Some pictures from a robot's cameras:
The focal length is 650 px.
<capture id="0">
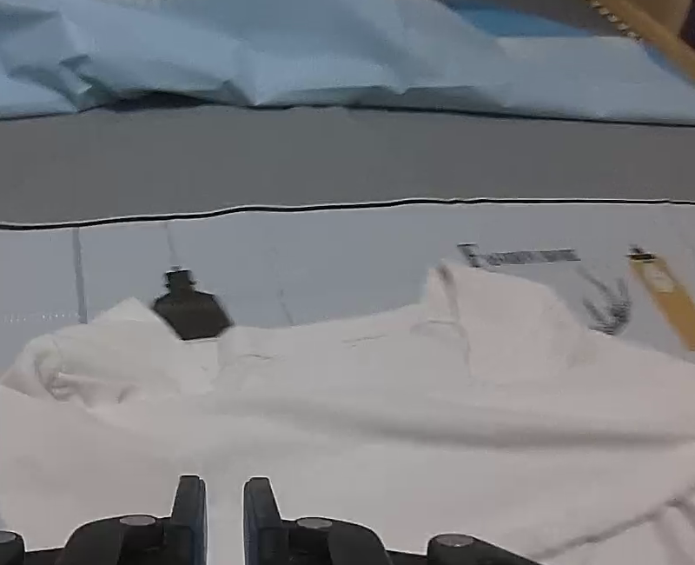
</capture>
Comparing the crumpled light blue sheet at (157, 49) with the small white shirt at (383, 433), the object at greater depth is the crumpled light blue sheet.
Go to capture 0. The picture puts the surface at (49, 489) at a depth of 302 mm.
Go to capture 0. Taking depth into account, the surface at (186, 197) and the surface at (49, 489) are 263 mm apart.
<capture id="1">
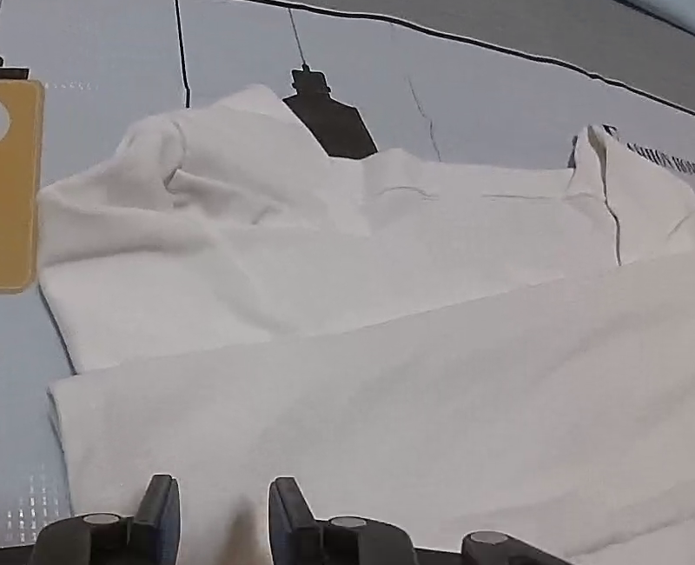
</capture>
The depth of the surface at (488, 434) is 257 mm.
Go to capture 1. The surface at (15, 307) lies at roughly 212 mm from the camera.
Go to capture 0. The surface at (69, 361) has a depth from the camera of 355 mm.
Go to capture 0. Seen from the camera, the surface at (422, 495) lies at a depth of 360 mm.
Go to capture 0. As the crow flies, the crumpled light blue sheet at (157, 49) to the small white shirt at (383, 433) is 408 mm.
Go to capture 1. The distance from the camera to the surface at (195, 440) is 200 mm.
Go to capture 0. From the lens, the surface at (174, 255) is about 449 mm away.
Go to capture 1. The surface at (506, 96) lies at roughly 400 mm from the camera.
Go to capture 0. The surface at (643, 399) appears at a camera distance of 459 mm.
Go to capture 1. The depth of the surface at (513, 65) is 424 mm.
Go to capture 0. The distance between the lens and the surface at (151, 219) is 472 mm.
